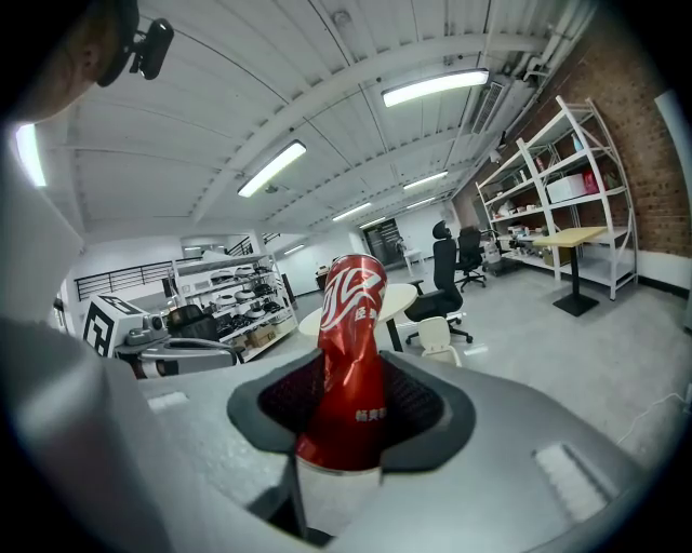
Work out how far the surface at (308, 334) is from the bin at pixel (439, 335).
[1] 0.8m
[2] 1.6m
[1] 0.8m

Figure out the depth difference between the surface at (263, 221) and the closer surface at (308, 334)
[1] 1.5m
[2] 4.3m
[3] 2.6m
[3] 2.6m

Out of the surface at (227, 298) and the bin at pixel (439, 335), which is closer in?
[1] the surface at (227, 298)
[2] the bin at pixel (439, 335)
[2] the bin at pixel (439, 335)

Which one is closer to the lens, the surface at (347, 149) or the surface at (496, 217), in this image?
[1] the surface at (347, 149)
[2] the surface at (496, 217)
[1] the surface at (347, 149)

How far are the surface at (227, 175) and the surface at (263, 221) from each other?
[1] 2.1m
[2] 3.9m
[1] 2.1m

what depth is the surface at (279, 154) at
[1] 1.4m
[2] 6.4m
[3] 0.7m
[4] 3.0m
[1] 1.4m

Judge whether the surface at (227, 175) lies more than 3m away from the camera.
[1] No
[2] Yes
[1] No

